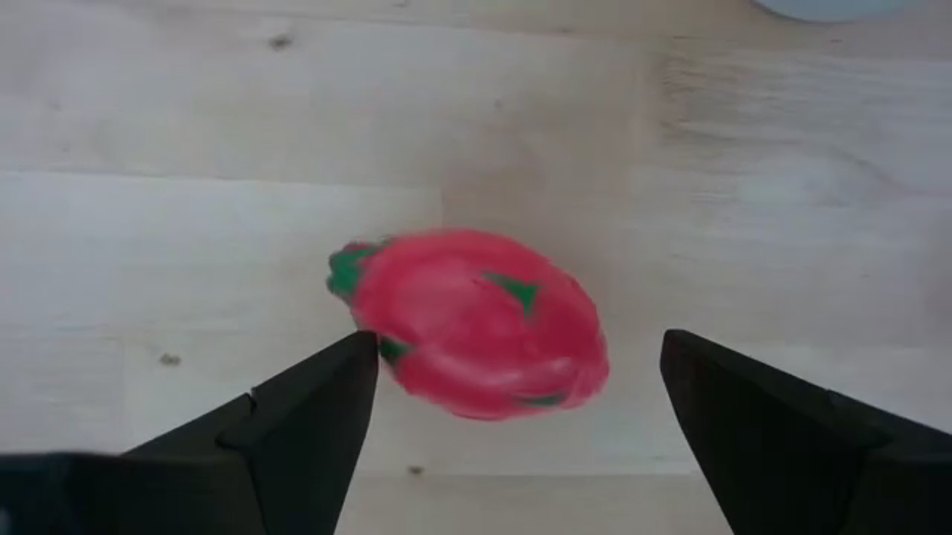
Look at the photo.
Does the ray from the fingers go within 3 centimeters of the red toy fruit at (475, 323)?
Yes

